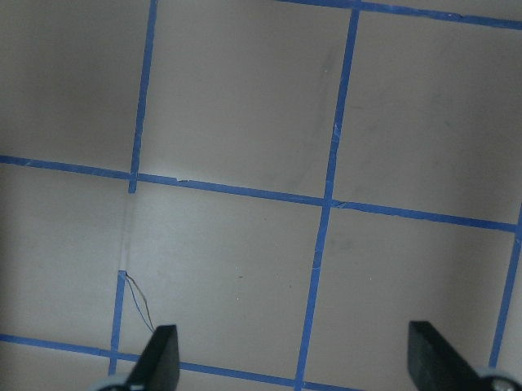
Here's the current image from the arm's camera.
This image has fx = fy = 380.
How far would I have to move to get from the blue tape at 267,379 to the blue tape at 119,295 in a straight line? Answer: About 8.8 inches apart.
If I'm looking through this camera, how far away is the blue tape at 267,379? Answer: I'd estimate 19.5 inches.
